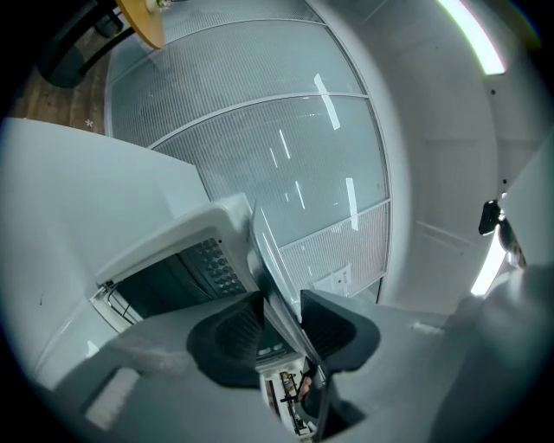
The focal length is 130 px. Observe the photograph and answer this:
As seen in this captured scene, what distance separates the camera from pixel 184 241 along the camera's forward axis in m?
0.10

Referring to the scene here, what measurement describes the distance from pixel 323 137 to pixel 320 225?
688 mm

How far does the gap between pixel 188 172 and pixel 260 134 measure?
1.668 feet

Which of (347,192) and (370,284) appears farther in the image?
(370,284)

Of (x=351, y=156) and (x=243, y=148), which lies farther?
(x=351, y=156)

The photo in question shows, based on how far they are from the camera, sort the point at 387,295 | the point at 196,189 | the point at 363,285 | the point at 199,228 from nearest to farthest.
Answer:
the point at 199,228
the point at 196,189
the point at 363,285
the point at 387,295

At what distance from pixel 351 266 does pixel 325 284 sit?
347mm

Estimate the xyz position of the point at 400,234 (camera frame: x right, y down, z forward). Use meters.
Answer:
(1.575, 0.137, 1.357)

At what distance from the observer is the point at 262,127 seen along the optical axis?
75.0 centimetres

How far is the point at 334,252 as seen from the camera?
44.85 inches

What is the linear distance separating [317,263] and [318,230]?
31.7 centimetres

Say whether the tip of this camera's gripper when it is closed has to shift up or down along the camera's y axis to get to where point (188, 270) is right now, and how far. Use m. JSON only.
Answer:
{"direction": "down", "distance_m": 0.073}

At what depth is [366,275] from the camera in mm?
1384

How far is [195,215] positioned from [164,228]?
0.113 feet

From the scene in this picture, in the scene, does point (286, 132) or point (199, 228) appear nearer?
point (199, 228)

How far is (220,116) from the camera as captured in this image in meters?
0.67

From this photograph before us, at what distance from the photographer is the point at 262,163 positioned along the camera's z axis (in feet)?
2.67

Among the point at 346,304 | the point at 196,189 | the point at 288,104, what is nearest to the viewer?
the point at 346,304

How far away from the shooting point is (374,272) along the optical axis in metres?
1.42

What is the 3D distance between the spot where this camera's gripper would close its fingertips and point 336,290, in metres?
1.51

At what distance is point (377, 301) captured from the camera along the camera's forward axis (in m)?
1.69

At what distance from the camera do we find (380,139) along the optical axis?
0.96 m

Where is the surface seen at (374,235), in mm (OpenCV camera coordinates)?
(1014, 131, 1230)

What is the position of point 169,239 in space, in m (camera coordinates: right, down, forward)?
(-0.095, 0.013, 0.092)

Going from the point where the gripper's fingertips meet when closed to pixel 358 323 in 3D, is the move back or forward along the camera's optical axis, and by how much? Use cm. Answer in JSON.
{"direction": "back", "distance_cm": 5.9}

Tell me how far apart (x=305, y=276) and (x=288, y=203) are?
681 mm

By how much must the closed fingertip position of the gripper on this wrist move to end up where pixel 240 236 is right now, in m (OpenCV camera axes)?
(-0.045, -0.041, 0.009)
